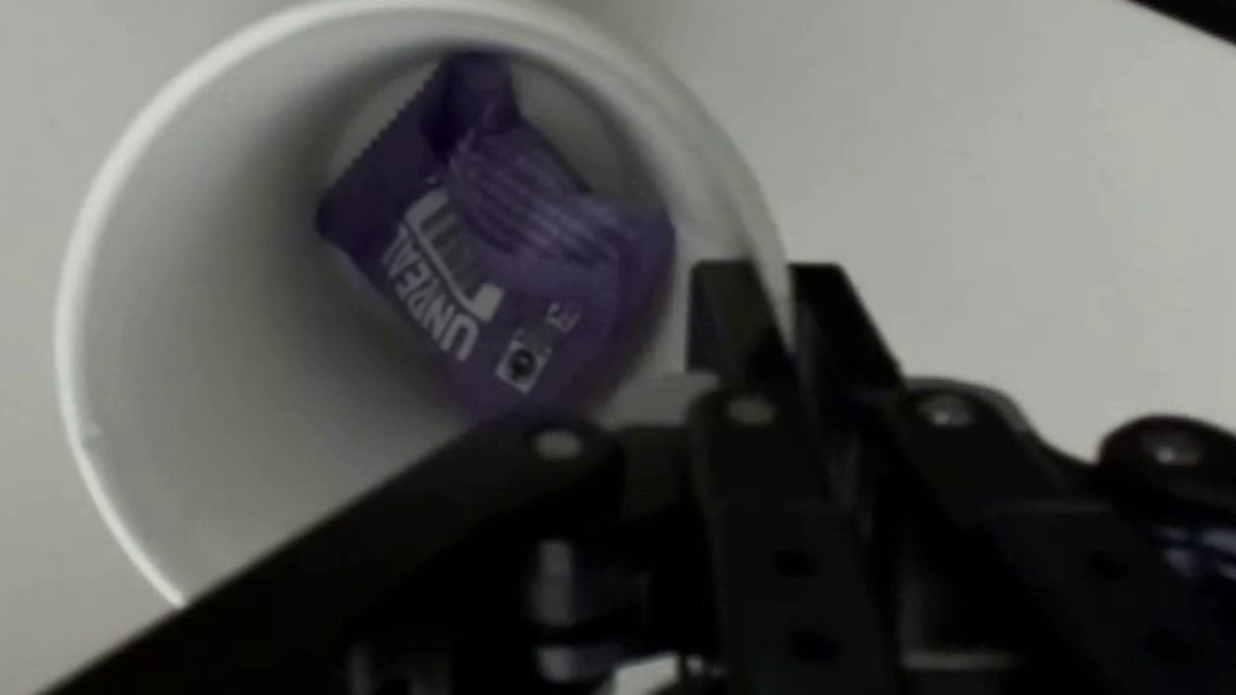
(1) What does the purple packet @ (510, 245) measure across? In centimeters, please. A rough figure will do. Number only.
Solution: 4
